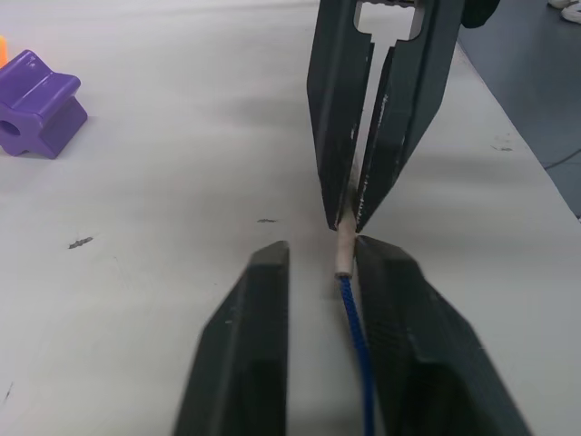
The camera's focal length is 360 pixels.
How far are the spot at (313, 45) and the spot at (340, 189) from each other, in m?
0.039 m
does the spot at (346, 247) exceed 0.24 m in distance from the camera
no
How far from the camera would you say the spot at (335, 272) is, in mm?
97 mm
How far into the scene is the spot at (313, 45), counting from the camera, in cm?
9.5 cm
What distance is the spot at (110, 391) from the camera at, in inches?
3.5 in
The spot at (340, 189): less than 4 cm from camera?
no
